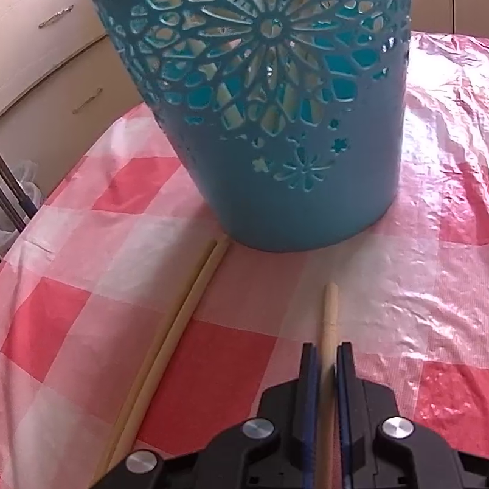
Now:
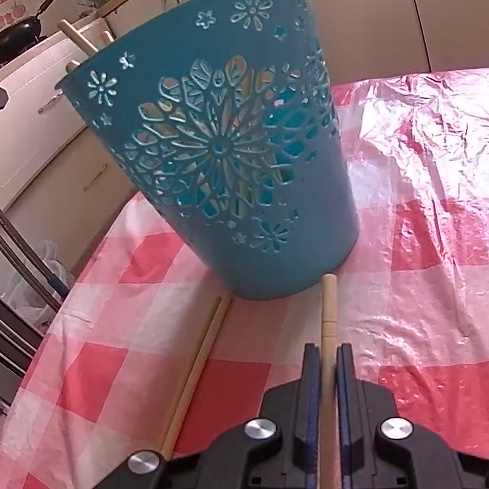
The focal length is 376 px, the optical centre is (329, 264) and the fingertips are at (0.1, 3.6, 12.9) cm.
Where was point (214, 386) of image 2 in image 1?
[197, 354]
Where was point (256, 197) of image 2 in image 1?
[299, 112]
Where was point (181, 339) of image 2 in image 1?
[159, 288]
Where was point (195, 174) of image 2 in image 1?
[224, 62]
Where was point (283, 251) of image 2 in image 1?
[314, 191]
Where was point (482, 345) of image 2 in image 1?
out of view
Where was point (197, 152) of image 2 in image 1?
[236, 30]
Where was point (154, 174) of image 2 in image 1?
[163, 56]
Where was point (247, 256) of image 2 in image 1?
[266, 191]
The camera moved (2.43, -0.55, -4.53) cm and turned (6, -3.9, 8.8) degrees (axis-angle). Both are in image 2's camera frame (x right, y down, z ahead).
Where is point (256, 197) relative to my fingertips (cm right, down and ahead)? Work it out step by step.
In image 1: (299, 112)
Lens distortion: small
Without the rotation = (299, 112) rotated by (-6, 3.9, -8.8) degrees = (306, 161)
Shift in x = 306 − 256 = 50 px
Pixels from centre = 306 − 329 = -23 px
Depth = (focal length × move right − pixels from centre × move ahead) / shift = (376 × 2.43 − (-23) × (-4.53)) / 50 = (913.68 − 104.19) / 50 = 809.49 / 50 = 16.2 cm
Right of the camera = (x − centre x) × depth / focal length = (256 − 329) × 16.2 / 376 = -3.1 cm
Down from the camera = (y − centre y) × depth / focal length = (197 − 264) × 16.2 / 376 = -2.9 cm
From the fingertips = (right, down, depth) − fingertips = (-3.1, -2.9, 16.2) − (0.1, 3.6, 12.9) = (-3.2, -6.5, 3.3) cm
Would the fingertips close on that exact spot? no
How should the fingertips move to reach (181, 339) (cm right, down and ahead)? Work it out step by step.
In image 1: (159, 288)
Lens distortion: noticeable, but triangulation still works here
Without the rotation = (159, 288) rotated by (-6, 3.9, -8.8) degrees = (195, 350)
Shift in x = 195 − 181 = 14 px
Pixels from centre = 195 − 329 = -134 px
Depth = (focal length × move right − pixels from centre × move ahead) / shift = (376 × 2.43 − (-134) × (-4.53)) / 14 = (913.68 − 607.02) / 14 = 306.66 / 14 = 21.9 cm
Right of the camera ≈ -9.2 cm
Down from the camera ≈ 4.7 cm
From the fingertips = (right, down, depth) − fingertips = (-9.2, 4.7, 21.9) − (0.1, 3.6, 12.9) = (-9.3, 1.1, 9.0) cm
Would the fingertips close on that exact spot? no
